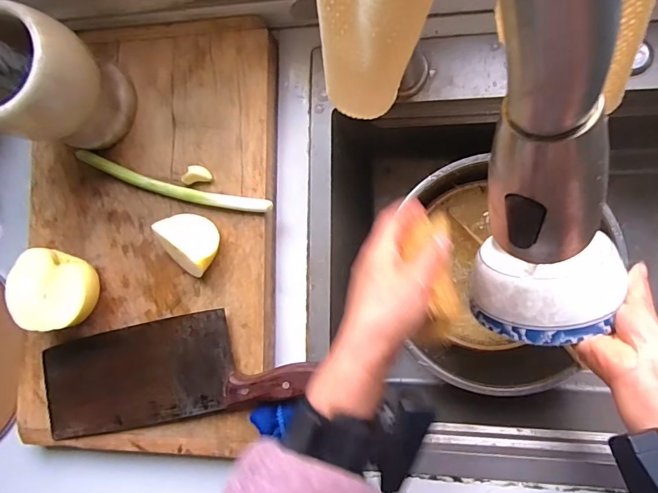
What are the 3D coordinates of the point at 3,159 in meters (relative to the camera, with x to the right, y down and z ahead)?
(-0.405, -0.110, 0.589)

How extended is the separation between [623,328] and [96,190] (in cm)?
55.0

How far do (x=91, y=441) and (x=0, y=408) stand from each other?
0.583ft

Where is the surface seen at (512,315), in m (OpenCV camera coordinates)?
(0.168, 0.063, 0.366)

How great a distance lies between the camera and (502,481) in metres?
0.401

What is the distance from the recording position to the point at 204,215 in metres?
0.465

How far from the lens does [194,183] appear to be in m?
0.472

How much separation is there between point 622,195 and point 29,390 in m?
0.785

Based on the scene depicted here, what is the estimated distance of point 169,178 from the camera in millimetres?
486

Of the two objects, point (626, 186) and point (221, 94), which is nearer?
point (221, 94)

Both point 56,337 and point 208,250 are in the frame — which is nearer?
point 208,250

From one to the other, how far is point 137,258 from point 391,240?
300 millimetres

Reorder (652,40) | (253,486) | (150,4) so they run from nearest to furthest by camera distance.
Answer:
(253,486) < (652,40) < (150,4)

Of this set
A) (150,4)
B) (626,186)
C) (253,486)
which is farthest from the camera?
(626,186)

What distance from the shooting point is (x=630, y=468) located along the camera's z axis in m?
0.250

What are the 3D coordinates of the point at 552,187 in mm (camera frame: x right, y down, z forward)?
(87, -23, 154)

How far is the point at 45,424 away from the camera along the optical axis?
19.86 inches

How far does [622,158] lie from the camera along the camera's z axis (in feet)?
1.816

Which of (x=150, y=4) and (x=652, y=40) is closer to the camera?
(x=652, y=40)

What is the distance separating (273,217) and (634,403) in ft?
1.219

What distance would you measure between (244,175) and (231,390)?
0.217 metres

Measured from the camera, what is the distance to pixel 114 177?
0.500 metres

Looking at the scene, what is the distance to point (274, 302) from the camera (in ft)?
1.556
